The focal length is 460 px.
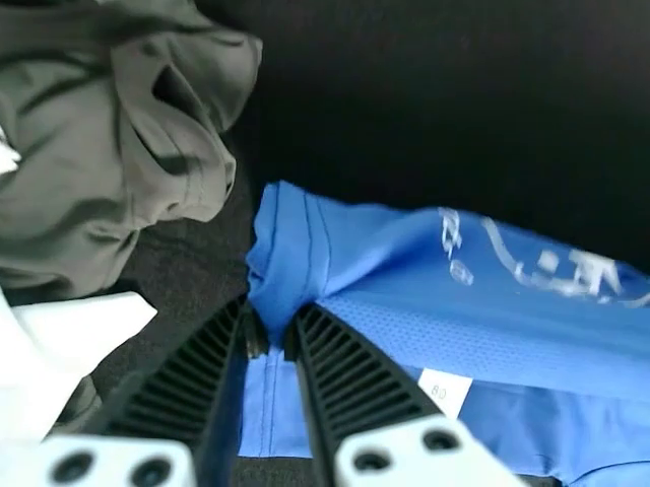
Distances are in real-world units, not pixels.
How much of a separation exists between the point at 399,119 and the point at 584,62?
0.099 meters

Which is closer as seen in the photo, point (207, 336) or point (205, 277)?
point (207, 336)

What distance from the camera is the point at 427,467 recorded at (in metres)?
0.070

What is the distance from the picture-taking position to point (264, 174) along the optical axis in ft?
0.849

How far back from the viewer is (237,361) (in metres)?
0.107

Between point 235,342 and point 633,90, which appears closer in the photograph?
point 235,342

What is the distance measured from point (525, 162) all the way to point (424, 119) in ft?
0.189

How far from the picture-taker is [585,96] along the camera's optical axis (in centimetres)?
24.1

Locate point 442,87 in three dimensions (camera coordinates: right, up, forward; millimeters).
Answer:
(69, 80, 248)

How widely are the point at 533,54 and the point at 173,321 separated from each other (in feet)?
0.801

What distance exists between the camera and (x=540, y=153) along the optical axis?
24.3 centimetres

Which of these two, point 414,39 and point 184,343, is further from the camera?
point 414,39

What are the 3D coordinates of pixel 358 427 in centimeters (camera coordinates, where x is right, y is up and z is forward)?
(0.8, -3.3, 8.1)

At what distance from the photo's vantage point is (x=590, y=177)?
240mm

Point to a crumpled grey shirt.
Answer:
(102, 132)

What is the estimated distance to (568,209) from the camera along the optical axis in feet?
0.791

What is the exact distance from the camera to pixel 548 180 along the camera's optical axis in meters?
0.243

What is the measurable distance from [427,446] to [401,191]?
7.36 inches
